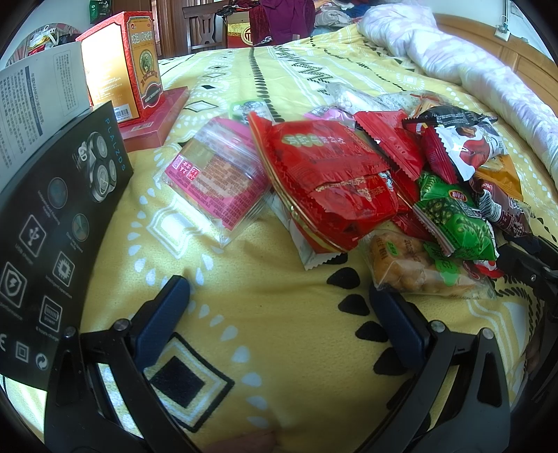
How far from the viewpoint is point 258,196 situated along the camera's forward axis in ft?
0.393

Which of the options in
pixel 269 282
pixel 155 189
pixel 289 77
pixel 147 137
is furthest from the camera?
pixel 289 77

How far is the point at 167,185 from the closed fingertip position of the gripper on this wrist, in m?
0.101

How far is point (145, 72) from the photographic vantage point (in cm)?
17.2

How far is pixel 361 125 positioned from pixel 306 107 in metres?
0.152

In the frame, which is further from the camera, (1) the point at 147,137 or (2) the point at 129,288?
(1) the point at 147,137

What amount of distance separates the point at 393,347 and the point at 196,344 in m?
0.088

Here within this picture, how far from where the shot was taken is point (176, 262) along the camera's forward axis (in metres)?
0.103

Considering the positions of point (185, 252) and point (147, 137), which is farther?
point (147, 137)

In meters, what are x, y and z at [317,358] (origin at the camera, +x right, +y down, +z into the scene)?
(0.017, 0.056, 0.074)

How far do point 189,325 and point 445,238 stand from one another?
0.135m

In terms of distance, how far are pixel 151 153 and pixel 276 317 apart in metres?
0.182

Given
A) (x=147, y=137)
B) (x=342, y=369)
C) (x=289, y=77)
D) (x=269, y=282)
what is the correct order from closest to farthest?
1. (x=342, y=369)
2. (x=269, y=282)
3. (x=147, y=137)
4. (x=289, y=77)

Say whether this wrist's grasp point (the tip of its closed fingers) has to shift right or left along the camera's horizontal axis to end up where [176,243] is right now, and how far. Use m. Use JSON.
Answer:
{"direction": "left", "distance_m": 0.055}

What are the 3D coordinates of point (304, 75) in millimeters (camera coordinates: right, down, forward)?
(63, -308, 373)

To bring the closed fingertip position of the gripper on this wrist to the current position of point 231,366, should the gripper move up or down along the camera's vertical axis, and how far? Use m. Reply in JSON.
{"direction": "down", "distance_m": 0.023}

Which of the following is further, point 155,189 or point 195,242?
point 155,189

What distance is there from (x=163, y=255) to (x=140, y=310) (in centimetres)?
4.1

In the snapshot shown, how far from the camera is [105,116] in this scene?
108mm

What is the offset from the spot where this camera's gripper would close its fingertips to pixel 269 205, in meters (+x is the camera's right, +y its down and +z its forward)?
(-0.003, -0.045, 0.001)

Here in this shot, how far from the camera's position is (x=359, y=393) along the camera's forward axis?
0.062 metres

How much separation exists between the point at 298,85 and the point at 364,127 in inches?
10.28

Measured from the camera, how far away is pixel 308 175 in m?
0.088

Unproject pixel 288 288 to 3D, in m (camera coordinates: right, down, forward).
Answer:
(0.006, 0.031, 0.095)

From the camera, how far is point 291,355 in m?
0.074

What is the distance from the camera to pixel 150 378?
63 millimetres

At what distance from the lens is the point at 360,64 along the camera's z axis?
19.79 inches
